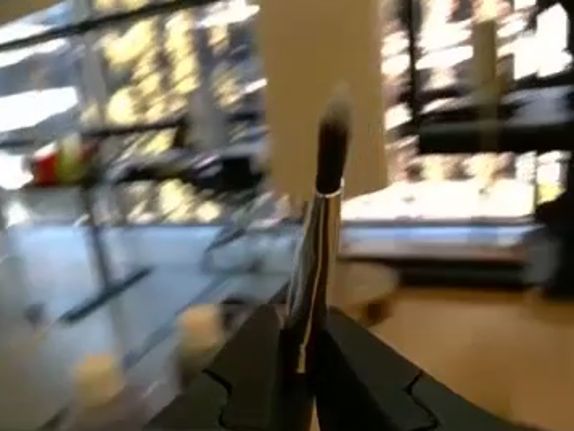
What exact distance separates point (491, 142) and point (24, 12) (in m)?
3.869

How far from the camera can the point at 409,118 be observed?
1.247m

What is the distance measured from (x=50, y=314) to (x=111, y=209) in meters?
1.527

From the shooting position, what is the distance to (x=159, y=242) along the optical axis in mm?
3948

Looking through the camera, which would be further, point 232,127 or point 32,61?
point 32,61

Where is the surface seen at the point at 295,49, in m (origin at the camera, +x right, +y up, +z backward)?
(0.007, 0.182, -0.582)

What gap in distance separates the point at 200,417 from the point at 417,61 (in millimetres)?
1256

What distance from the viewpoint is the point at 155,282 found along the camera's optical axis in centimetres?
315.0

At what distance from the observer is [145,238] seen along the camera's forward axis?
4.026 m

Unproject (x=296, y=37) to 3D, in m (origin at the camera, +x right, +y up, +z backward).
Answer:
(0.009, 0.193, -0.578)

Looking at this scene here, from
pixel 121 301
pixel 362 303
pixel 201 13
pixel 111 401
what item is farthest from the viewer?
pixel 201 13

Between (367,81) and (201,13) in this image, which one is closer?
(367,81)

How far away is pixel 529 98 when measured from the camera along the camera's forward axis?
122.9 centimetres

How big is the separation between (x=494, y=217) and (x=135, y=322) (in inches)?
78.76

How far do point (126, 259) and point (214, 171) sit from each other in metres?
1.736

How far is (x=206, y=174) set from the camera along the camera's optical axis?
7.178ft

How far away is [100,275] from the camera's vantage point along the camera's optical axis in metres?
3.300

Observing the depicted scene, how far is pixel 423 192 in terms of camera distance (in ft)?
9.751

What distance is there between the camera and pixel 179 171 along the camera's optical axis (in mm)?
2240

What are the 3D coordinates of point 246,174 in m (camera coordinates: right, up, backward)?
(-0.165, 0.162, -2.086)

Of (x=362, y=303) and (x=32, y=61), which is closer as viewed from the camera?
(x=362, y=303)

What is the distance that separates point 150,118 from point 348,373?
156.26 inches

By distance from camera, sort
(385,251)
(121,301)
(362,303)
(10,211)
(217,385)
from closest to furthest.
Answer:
(217,385)
(362,303)
(385,251)
(121,301)
(10,211)
